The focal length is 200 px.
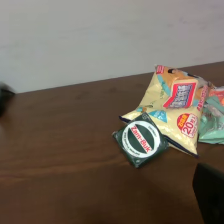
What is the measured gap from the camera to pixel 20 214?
0.260 m

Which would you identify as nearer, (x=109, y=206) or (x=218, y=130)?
(x=109, y=206)

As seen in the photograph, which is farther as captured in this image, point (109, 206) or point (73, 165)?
point (73, 165)

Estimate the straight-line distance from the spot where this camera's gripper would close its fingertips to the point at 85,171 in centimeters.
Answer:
23.4

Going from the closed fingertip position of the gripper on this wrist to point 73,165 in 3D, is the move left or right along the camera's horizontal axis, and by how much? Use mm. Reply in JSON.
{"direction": "left", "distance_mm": 53}

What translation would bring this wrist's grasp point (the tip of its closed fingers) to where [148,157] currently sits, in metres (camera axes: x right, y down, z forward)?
(0.065, 0.033, 0.215)

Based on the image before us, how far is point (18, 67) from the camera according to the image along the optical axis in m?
0.540

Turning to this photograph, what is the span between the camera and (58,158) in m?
0.346

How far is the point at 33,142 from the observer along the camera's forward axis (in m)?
0.386

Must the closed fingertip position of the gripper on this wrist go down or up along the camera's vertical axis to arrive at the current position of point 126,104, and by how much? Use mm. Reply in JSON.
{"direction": "up", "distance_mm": 51}

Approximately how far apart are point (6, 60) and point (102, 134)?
35.2 centimetres

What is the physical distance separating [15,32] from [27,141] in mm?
295

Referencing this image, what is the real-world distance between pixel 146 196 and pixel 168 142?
10.1cm

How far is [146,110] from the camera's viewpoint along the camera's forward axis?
0.354 meters

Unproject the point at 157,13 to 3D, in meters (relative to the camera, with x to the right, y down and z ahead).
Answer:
(0.121, -0.266, 0.559)

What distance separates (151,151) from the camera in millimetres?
311

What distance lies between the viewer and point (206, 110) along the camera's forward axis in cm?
38.7

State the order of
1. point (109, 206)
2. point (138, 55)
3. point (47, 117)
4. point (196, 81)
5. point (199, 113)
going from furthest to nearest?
point (138, 55) > point (47, 117) > point (196, 81) > point (199, 113) > point (109, 206)

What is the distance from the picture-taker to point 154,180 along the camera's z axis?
0.989 ft

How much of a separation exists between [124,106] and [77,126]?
0.405ft

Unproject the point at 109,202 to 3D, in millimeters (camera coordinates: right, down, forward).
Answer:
(-4, 121, 272)

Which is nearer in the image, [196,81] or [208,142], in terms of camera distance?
[208,142]

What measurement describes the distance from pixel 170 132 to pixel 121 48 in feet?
1.096

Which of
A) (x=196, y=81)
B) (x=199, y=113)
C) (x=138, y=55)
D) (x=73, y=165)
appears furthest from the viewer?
(x=138, y=55)

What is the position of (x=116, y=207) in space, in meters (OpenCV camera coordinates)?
(0.005, 0.124, 0.265)

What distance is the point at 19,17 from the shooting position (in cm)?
47.8

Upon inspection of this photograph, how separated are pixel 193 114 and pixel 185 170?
0.092m
